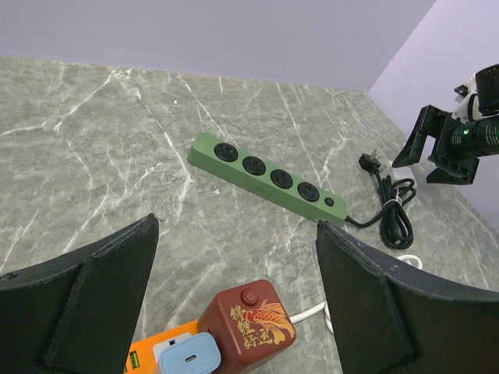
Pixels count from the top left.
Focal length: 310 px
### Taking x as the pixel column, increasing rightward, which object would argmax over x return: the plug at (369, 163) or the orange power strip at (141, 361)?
the plug

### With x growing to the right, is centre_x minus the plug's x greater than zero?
no

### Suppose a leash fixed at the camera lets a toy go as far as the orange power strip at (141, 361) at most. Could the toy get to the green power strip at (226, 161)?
no

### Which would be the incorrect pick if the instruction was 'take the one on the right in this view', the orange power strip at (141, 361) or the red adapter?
the orange power strip

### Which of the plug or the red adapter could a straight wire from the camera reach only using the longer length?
the plug

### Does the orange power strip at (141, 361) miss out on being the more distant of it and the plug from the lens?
yes

